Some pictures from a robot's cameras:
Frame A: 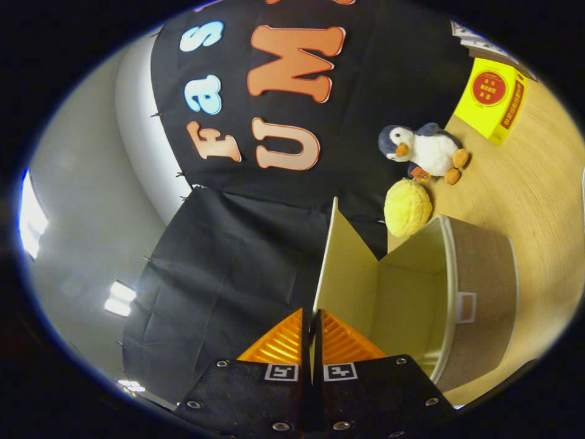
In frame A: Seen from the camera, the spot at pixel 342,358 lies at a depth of 7.3 cm.
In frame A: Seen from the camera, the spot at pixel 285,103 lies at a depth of 63.7 cm.
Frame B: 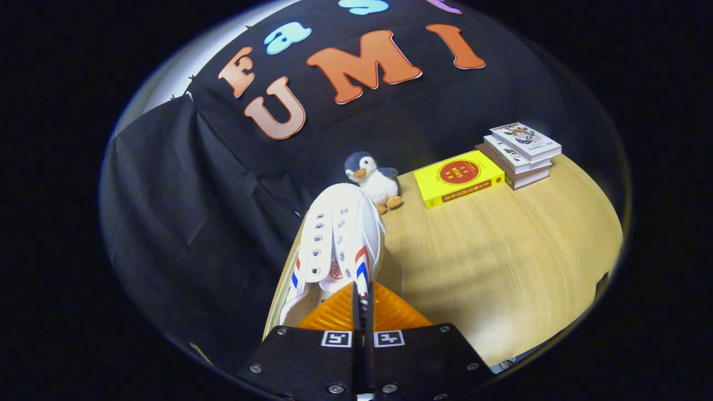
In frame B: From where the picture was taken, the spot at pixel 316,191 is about 103.4 cm away.
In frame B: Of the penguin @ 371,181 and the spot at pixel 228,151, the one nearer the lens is the penguin @ 371,181.
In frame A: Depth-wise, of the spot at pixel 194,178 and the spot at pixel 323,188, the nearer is the spot at pixel 323,188.
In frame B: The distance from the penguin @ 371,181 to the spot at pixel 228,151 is 89.0 cm.
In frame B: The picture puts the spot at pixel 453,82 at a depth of 47.8 cm.
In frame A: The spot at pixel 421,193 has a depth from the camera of 44.0 cm.
